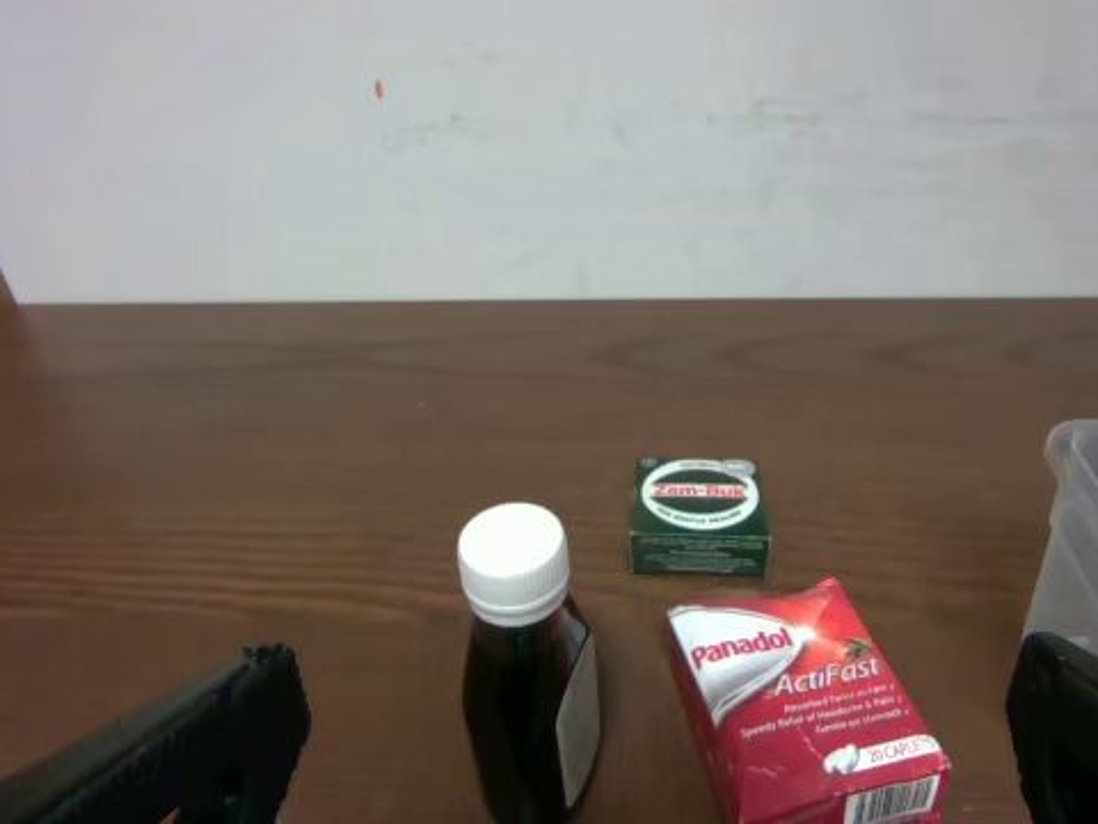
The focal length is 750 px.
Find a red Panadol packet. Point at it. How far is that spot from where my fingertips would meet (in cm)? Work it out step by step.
Where the fingertips would meet: at (631, 677), depth ≈ 9.5 cm
Red Panadol packet: at (824, 754), depth ≈ 22.8 cm
Forward = object depth - fingertip depth = 22.8 - 9.5 = 13.3 cm
Right of the fingertips ≈ 5.8 cm
Down from the fingertips ≈ 7.1 cm
Total distance = √(forward² + right² + down²) = √(13.3² + 5.8² + 7.1²) = 16.2 cm
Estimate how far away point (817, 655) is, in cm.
25.9
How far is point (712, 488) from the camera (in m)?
0.356
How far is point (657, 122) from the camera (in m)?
0.545
